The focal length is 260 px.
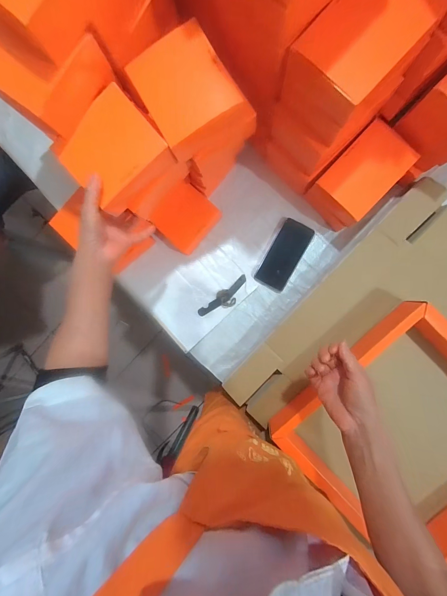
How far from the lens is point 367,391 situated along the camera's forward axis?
34.0 cm

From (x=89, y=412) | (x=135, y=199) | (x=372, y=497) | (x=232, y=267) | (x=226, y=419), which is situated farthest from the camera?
(x=232, y=267)

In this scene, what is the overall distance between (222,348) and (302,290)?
0.24 m

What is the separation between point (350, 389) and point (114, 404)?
0.29 m

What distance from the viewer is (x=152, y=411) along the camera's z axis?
1.34 metres

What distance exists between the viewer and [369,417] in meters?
0.33

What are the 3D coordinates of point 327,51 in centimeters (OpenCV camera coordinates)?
(13.0, -30.9, 32.9)

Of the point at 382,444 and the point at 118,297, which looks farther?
the point at 118,297

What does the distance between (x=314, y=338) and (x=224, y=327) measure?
0.21 metres

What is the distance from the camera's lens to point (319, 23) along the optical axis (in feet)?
1.07

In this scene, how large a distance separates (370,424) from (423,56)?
53.0 cm

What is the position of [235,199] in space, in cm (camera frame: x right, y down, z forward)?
(3.0, -23.6, 63.0)

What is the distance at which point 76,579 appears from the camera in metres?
0.13

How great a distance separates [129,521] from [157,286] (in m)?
0.53

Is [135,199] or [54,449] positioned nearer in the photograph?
[54,449]

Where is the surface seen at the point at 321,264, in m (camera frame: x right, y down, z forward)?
(0.232, -0.080, 0.624)

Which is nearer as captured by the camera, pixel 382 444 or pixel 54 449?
pixel 54 449

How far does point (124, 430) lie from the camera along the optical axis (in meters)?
0.27

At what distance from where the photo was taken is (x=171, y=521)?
0.18 m

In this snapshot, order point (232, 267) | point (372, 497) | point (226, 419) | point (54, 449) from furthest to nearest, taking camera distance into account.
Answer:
1. point (232, 267)
2. point (226, 419)
3. point (372, 497)
4. point (54, 449)

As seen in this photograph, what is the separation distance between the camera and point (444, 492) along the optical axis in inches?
22.97

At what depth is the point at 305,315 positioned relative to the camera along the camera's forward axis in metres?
0.60

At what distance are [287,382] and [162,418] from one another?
97.0cm
